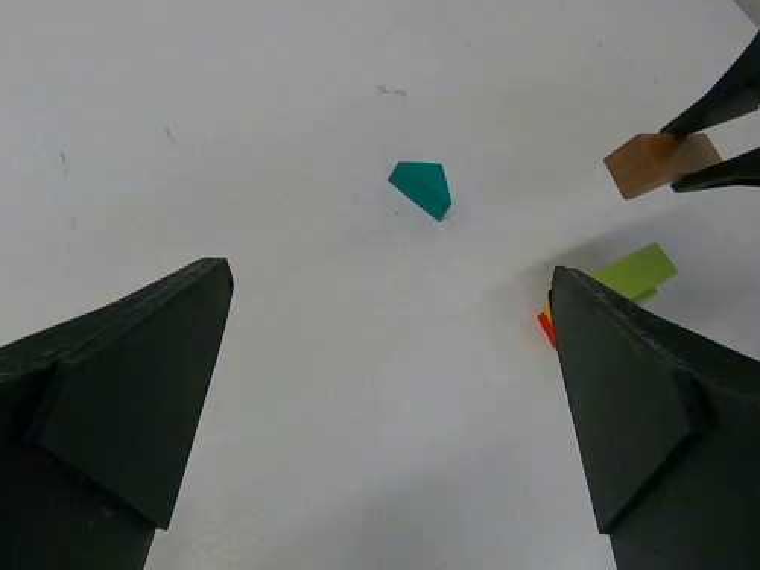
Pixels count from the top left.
After flipping this image so left swaps with right, is the lime-green block seen at <634, 277> on the left or right?
A: left
B: right
-> A
Which side of the teal peaked block seen at <421, 181>, left or right in the image, would need padding to protect it from a sideways knock against the lime-green block seen at <634, 277>?
A: right
B: left
-> A
